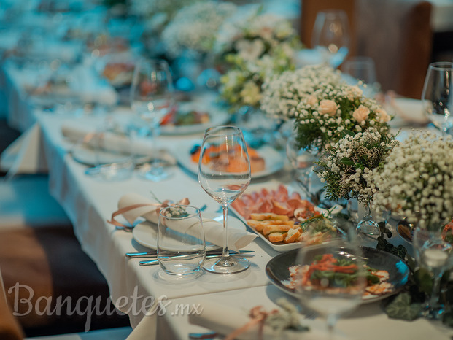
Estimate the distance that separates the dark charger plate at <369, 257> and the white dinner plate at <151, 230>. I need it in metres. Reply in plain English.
Roughly 0.39 meters in a straight line.
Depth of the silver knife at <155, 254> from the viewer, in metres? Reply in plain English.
The silver knife at <155, 254> sits about 1.41 meters away.
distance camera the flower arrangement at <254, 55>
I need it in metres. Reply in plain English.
2.27 meters, roughly.
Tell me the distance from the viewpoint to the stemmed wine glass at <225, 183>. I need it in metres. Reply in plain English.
It's about 1.33 meters away.
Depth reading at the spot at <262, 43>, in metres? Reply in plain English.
Roughly 2.28 meters.
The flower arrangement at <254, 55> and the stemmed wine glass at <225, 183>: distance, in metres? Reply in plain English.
About 1.01 meters apart.
